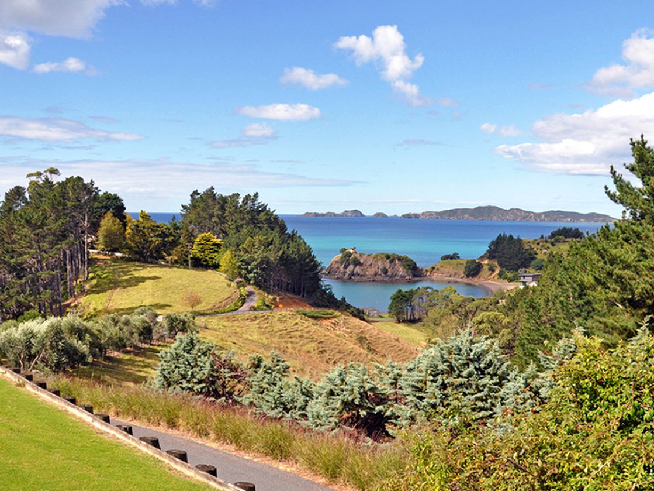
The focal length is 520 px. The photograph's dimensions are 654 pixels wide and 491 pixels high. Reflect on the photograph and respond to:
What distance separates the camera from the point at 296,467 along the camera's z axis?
14.4 m

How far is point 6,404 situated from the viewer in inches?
630

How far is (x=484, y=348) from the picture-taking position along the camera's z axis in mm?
15988

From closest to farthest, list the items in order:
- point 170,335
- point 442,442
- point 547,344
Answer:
point 442,442
point 547,344
point 170,335

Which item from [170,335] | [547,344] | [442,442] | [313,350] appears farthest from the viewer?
[313,350]

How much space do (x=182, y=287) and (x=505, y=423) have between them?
66153 millimetres

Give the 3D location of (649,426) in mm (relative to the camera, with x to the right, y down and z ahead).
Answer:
(3831, 2149, 6073)

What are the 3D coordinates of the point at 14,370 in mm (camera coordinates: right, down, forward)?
(-12546, 5023, 20974)

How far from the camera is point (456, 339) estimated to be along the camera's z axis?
1649cm

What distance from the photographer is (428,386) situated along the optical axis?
16.2 metres

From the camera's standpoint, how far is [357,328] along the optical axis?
230ft

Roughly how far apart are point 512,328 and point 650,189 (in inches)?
1537

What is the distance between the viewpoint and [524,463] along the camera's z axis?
6.44 meters

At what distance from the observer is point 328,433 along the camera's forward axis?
16.1 metres

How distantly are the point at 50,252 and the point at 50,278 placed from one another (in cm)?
569

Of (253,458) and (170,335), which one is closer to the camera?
(253,458)

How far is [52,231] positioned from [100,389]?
52138mm

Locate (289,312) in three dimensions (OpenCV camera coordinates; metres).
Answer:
(-5.09, 8.96, 69.48)

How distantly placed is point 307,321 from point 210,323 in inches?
570

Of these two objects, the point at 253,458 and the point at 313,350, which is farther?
the point at 313,350

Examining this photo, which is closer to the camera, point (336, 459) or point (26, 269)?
point (336, 459)

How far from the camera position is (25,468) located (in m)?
10.9

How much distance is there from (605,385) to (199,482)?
909 centimetres
